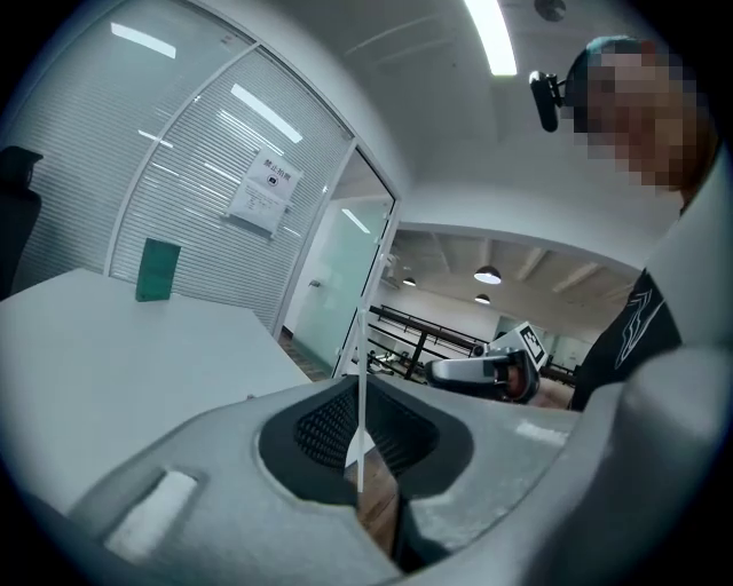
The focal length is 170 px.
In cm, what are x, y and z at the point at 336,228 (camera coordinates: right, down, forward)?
(-40.5, -90.7, 240.8)

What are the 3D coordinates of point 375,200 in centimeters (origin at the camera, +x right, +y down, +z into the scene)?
(14.6, -119.5, 214.0)

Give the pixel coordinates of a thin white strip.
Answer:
(361, 379)

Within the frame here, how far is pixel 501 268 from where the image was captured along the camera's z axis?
4562 mm

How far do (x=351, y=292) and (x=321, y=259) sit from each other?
76.0 cm

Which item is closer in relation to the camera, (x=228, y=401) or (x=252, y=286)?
(x=228, y=401)

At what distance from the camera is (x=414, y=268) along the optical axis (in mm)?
6137

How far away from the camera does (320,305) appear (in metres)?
2.306

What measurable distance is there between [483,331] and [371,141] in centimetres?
589.2

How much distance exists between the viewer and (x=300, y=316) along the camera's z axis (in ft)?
8.117

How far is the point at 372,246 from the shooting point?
2.032 metres

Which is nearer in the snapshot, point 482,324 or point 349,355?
point 349,355

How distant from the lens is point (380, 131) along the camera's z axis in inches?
55.63

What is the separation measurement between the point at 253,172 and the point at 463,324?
6213 mm

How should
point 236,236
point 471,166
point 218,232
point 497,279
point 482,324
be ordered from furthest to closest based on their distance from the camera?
point 482,324
point 497,279
point 471,166
point 236,236
point 218,232

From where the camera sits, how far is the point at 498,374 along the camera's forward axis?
0.166 meters

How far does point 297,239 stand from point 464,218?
1735mm

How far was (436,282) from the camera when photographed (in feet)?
19.067
